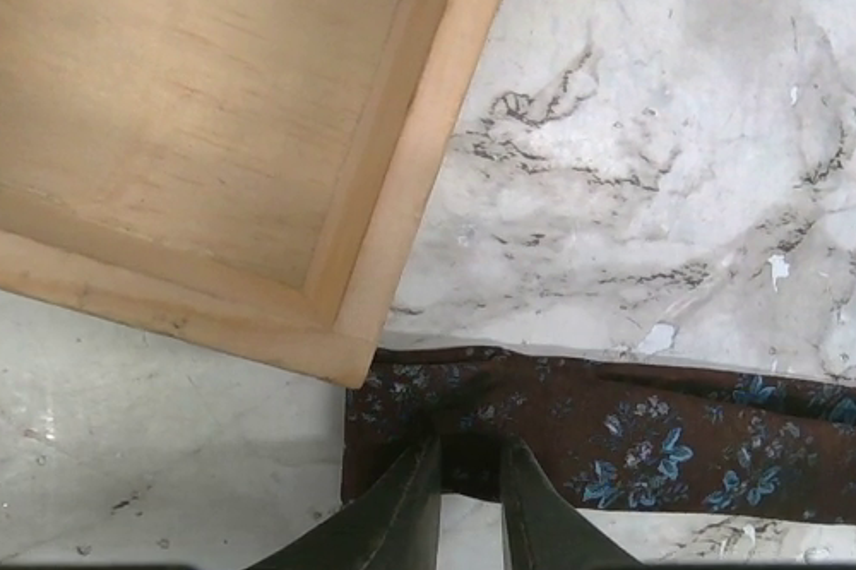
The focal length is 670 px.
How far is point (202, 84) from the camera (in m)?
0.122
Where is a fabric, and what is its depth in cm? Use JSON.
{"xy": [625, 437], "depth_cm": 16.7}
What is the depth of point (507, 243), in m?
0.152
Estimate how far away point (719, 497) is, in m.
0.180
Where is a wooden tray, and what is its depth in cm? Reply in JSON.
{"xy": [196, 136], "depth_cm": 12.4}
